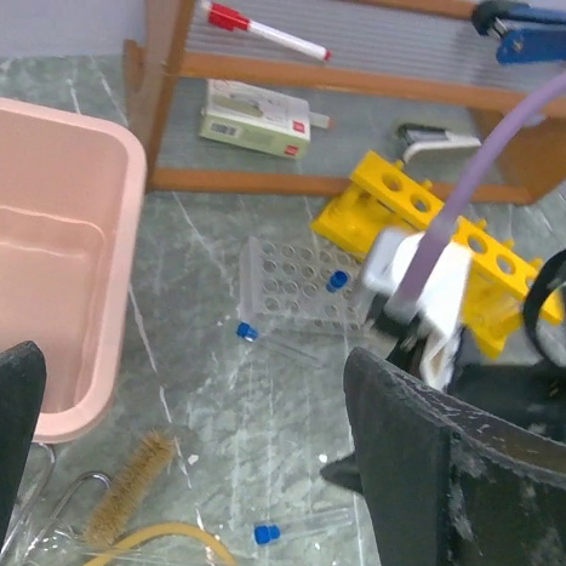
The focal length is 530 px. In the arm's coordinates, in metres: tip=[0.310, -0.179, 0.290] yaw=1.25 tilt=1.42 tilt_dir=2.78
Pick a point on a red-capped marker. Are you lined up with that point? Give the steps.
Red-capped marker: at (310, 49)
Going straight down, the gripper lands at: (108, 499)
Error right in the picture ~ 0.111 m
Error up in the picture ~ 0.326 m
Picture right, in the arm's axes = (cos(yaw), sin(yaw)) = (cos(1.25), sin(1.25)) = (0.315, 0.949)
Picture up, in the arm's axes = (-sin(yaw), cos(yaw)) = (-0.949, 0.315)
Move = error right * picture right + error up * picture up = 0.111 * (0.315, 0.949) + 0.326 * (-0.949, 0.315) = (-0.274, 0.208) m
Goal = tip + move = (0.310, -0.179) + (-0.274, 0.208) = (0.036, 0.029) m
Length of the move = sqrt((-0.274)**2 + 0.208**2) = 0.344 m
Lined up (within 0.02 m)? 0.344 >= 0.02, so no
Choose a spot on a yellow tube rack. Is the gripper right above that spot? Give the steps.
Yellow tube rack: at (392, 193)
Going straight down, the gripper lands at: (108, 499)
Error right in the picture ~ 0.217 m
Error up in the picture ~ 0.260 m
Picture right, in the arm's axes = (cos(yaw), sin(yaw)) = (cos(1.25), sin(1.25)) = (0.315, 0.949)
Picture up, in the arm's axes = (-sin(yaw), cos(yaw)) = (-0.949, 0.315)
Move = error right * picture right + error up * picture up = 0.217 * (0.315, 0.949) + 0.260 * (-0.949, 0.315) = (-0.178, 0.288) m
Goal = tip + move = (0.310, -0.179) + (-0.178, 0.288) = (0.132, 0.109) m
Length of the move = sqrt((-0.178)**2 + 0.288**2) = 0.339 m
Lined up (within 0.02 m)? 0.339 >= 0.02, so no
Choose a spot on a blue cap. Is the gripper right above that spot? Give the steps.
Blue cap: at (267, 532)
Going straight down, the gripper lands at: (108, 499)
Error right in the picture ~ 0.122 m
Error up in the picture ~ -0.016 m
Picture right, in the arm's axes = (cos(yaw), sin(yaw)) = (cos(1.25), sin(1.25)) = (0.315, 0.949)
Picture up, in the arm's axes = (-sin(yaw), cos(yaw)) = (-0.949, 0.315)
Move = error right * picture right + error up * picture up = 0.122 * (0.315, 0.949) + (-0.016) * (-0.949, 0.315) = (0.054, 0.111) m
Goal = tip + move = (0.310, -0.179) + (0.054, 0.111) = (0.364, -0.068) m
Length of the move = sqrt(0.054**2 + 0.111**2) = 0.123 m
Lined up (within 0.02 m)? 0.123 >= 0.02, so no
